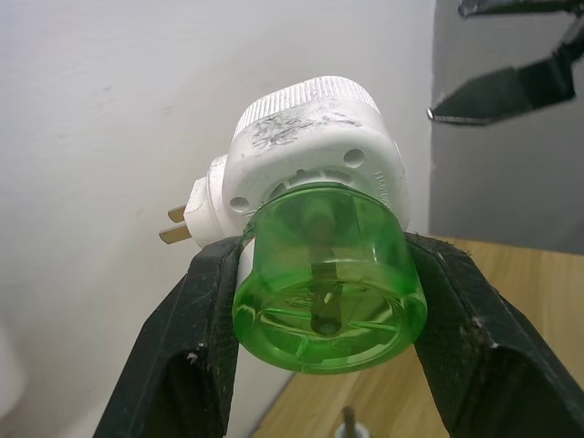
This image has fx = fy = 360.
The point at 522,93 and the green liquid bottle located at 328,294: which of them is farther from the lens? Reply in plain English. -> Comparing the green liquid bottle located at 328,294 and the point at 522,93, the more distant object is the point at 522,93.
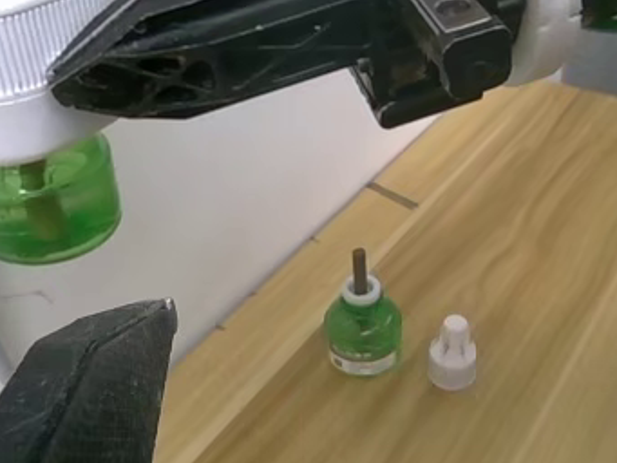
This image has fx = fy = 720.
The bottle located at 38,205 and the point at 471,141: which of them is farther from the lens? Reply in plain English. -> Comparing the point at 471,141 and the bottle located at 38,205, the more distant object is the point at 471,141.
